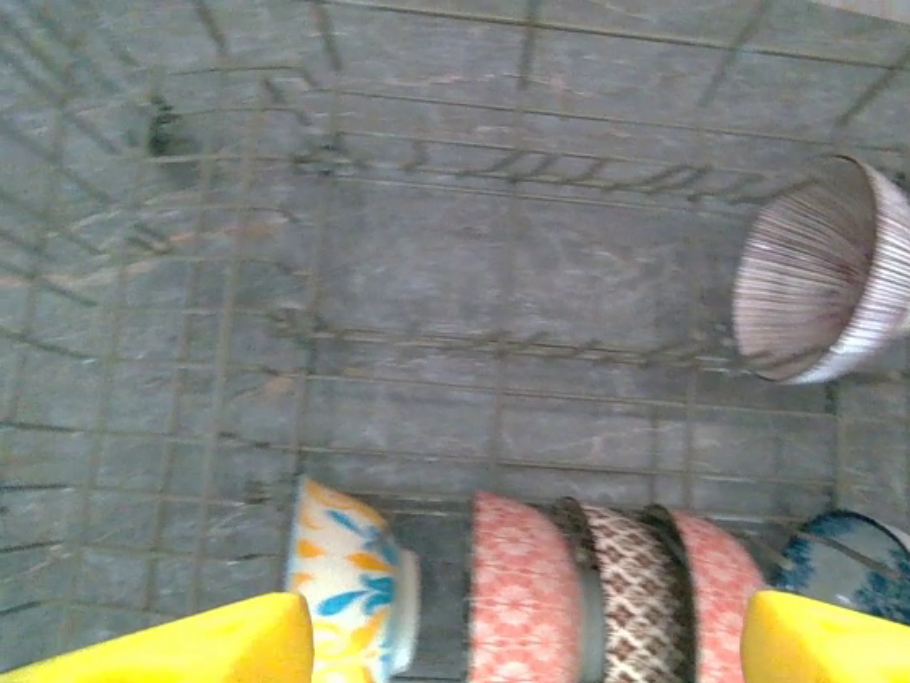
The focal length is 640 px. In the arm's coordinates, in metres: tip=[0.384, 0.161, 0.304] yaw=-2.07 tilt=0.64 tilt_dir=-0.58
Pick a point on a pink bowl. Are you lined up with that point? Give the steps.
Pink bowl: at (524, 609)
Going straight down, the gripper lands at: (504, 550)
Error right in the image ≈ 0.007 m
Error up in the image ≈ -0.021 m
Image right, in the arm's axes = (cos(yaw), sin(yaw)) = (cos(-2.07), sin(-2.07)) = (-0.479, -0.878)
Image up, in the arm's axes = (-sin(yaw), cos(yaw)) = (0.878, -0.479)
Move = error right × image right + error up × image up = 0.007 × (-0.479, -0.878) + (-0.021) × (0.878, -0.479) = (-0.022, 0.004) m
Goal = tip + move = (0.384, 0.161) + (-0.022, 0.004) = (0.362, 0.165) m
Distance to move = √((-0.022)² + 0.004²) = 0.022 m
Lined up (within 0.02 m)? 0.022 ≥ 0.02, so no
